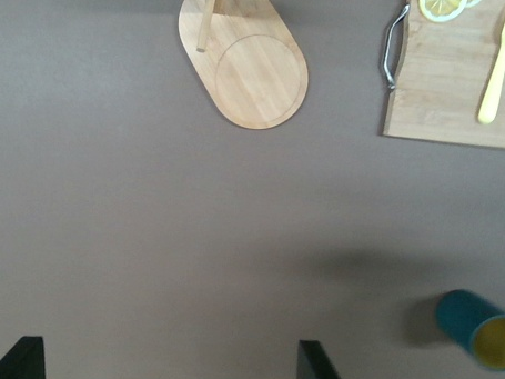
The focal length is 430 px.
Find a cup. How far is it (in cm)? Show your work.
Pixel: (492, 335)
Edge pixels: (470, 353), (498, 306)
Size in pixels = √((498 - 470)² + (353 - 306)²) = 55 px
Real size ≈ 7.4 cm
Depth = focal length · real size / size in pixels = 430 · 7.4 / 55 = 57.9 cm
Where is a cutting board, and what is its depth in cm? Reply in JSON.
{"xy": [445, 61], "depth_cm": 58.3}
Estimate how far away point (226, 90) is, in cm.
60.0
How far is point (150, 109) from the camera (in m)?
0.613
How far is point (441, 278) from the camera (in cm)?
65.2
